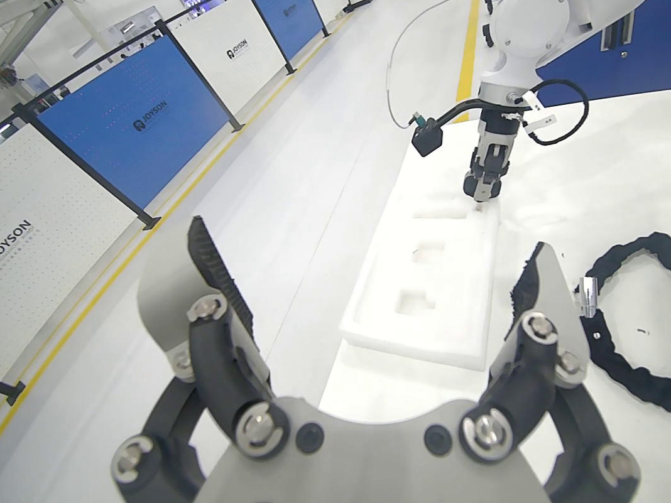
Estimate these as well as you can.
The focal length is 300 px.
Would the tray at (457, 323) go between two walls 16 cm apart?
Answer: no
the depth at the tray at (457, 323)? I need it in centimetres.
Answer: 38.1
